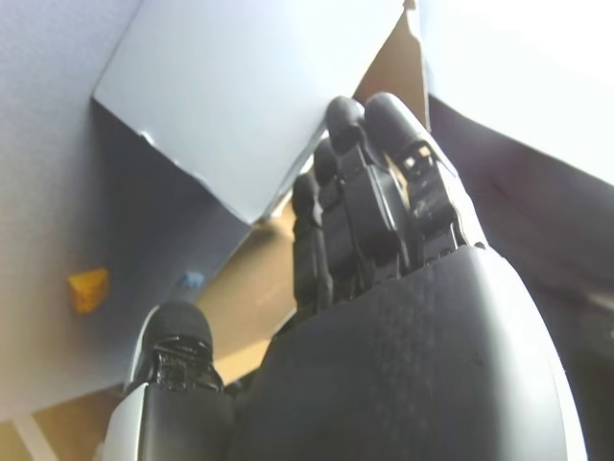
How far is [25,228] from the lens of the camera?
23.4cm

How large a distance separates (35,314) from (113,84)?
230 mm

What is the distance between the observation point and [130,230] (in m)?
0.309

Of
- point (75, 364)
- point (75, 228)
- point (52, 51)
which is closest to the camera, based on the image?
point (52, 51)

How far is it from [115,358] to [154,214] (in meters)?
0.229

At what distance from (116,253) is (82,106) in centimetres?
14.9

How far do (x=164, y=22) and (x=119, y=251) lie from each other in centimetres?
22.0

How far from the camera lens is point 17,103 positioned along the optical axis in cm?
18.7

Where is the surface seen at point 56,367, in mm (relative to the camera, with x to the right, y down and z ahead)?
(-301, 135, 342)

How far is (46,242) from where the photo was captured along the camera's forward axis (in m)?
0.253

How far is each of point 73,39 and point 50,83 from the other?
0.031 meters

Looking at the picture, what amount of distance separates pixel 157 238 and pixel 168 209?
3.7 cm

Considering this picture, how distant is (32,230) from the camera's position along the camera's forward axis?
24.0 cm

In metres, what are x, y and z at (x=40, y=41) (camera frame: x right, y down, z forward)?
(-0.168, -0.119, 0.178)

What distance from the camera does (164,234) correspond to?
34.7cm

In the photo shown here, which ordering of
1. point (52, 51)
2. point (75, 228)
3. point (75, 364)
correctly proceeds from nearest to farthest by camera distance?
point (52, 51) → point (75, 228) → point (75, 364)

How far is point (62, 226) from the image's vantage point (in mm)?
256

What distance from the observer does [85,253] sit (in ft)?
0.942

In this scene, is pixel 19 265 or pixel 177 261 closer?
pixel 19 265

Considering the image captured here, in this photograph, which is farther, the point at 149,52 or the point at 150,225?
the point at 150,225

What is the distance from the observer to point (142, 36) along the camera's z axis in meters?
0.190

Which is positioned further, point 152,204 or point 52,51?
point 152,204

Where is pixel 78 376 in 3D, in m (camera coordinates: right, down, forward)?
(-0.305, 0.161, 0.379)
